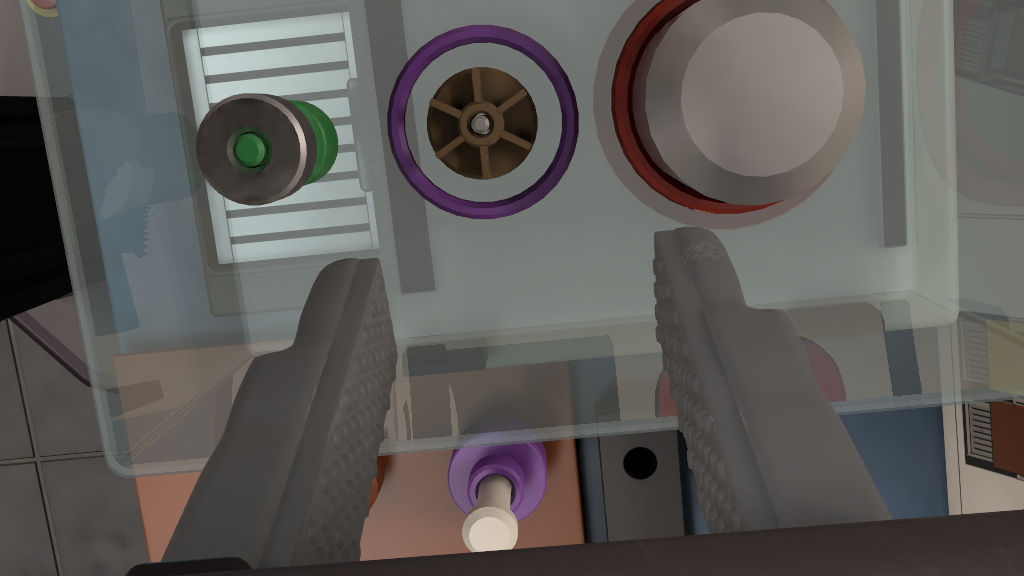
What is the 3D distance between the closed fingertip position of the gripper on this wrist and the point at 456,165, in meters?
0.122

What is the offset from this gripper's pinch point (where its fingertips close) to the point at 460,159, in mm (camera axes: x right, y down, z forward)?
(-16, -38, 115)

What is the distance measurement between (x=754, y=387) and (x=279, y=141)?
0.161m

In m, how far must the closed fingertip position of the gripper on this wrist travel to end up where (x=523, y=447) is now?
0.277

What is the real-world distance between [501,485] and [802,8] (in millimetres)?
245

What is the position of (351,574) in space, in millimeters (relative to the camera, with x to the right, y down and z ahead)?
(-13, 23, 76)

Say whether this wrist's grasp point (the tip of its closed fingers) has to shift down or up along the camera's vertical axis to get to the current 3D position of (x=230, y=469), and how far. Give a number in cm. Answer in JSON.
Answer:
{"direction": "down", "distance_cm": 2.0}

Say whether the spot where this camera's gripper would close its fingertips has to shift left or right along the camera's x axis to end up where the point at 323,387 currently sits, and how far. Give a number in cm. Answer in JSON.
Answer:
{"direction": "left", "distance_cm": 2.6}

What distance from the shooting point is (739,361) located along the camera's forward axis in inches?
4.70

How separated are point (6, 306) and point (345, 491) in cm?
64.6

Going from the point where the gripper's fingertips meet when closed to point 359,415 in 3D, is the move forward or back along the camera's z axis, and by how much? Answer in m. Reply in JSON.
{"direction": "back", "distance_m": 0.031}

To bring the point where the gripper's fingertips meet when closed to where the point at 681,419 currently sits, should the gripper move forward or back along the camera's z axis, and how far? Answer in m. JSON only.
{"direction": "back", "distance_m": 0.026}

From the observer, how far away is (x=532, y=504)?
0.437 metres

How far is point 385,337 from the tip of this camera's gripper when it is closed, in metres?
0.024

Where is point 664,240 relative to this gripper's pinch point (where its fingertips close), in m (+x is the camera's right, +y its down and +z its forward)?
(0.023, -0.009, -0.010)

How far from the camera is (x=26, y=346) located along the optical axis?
1243 millimetres

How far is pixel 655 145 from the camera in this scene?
251 mm

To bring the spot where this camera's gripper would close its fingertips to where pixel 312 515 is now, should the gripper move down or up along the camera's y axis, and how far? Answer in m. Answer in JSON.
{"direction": "down", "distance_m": 0.024}

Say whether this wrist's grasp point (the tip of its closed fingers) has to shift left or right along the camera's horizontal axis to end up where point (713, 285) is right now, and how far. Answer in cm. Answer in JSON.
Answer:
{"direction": "right", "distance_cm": 2.7}

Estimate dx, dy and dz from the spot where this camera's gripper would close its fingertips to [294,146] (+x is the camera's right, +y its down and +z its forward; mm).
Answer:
(-56, -37, 77)
